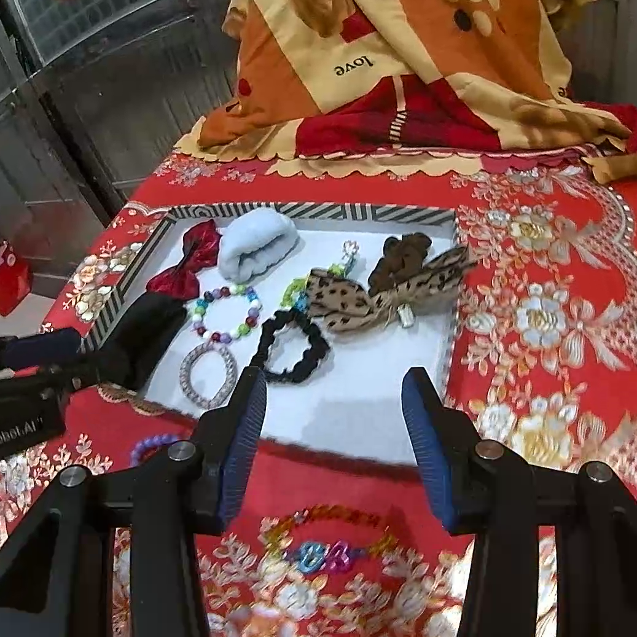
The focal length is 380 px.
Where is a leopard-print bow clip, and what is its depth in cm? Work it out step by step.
Pixel: (343, 302)
Endpoints: (309, 303), (460, 280)
Size in the image = √((460 − 309)² + (303 − 280)²) = 153 px
Actual size ≈ 11.6 cm
Distance from the camera = focal length × actual size ÷ size in the image = 380 × 11.6 ÷ 153 = 28.8 cm
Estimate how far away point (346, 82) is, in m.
0.506
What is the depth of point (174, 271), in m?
0.380
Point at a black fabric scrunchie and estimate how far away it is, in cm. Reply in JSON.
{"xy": [316, 352], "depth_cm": 28.4}
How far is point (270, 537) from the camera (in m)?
0.214
